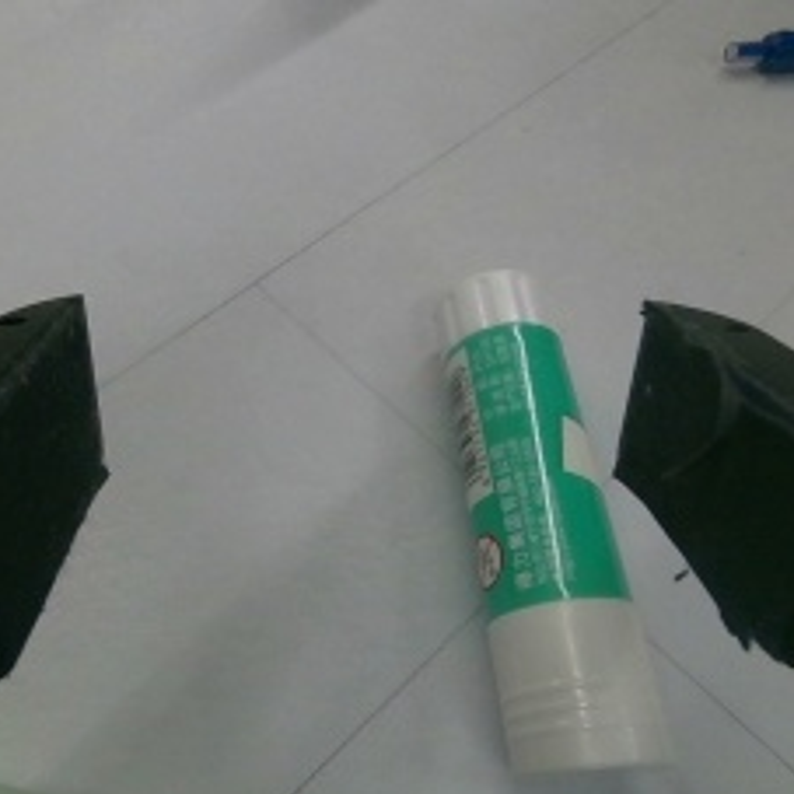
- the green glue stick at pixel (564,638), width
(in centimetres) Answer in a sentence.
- A grasp on the green glue stick at pixel (564,638) requires a jaw opening of about 2.3 cm.
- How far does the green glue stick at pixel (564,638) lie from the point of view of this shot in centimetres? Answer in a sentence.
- The green glue stick at pixel (564,638) is at a depth of 12.2 cm.
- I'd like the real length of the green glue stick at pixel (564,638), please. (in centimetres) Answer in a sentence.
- The physical length of the green glue stick at pixel (564,638) comes to roughly 9.3 cm.
